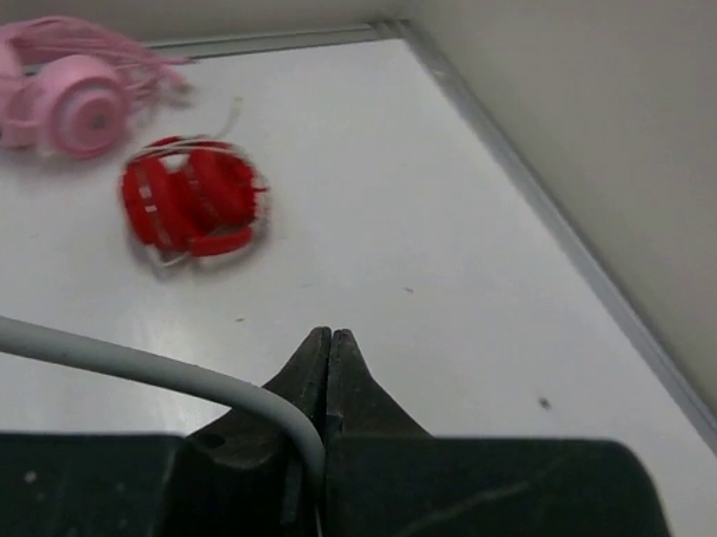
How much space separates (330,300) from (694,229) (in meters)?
0.38

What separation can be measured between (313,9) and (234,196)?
439mm

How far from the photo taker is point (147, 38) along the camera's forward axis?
0.75m

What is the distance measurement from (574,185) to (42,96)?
605mm

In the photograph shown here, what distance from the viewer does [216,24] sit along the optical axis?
777mm

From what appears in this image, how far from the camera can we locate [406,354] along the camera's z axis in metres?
0.54

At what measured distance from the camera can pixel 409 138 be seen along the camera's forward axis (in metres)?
0.71

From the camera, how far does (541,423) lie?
52.7cm

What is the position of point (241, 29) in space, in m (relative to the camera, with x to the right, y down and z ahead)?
(-0.173, -0.352, 0.800)

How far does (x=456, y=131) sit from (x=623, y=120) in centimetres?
21.3

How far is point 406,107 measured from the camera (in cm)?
74.8

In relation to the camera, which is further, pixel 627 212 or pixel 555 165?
pixel 555 165

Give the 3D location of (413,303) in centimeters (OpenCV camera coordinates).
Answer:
(5.7, 3.6, 57.3)

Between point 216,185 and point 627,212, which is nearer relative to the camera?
point 216,185

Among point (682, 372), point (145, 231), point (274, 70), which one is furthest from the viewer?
point (274, 70)

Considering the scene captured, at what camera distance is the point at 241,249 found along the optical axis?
1.849 feet

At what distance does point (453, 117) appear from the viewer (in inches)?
29.88

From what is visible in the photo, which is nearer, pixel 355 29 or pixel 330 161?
pixel 330 161

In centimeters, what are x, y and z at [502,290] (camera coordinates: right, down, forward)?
(15.9, 2.5, 60.7)

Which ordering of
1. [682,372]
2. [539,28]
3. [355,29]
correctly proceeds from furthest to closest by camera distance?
1. [355,29]
2. [539,28]
3. [682,372]

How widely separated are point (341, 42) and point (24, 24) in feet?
1.38

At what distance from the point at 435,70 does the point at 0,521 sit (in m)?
0.85

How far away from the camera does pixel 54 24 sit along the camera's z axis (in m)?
0.57
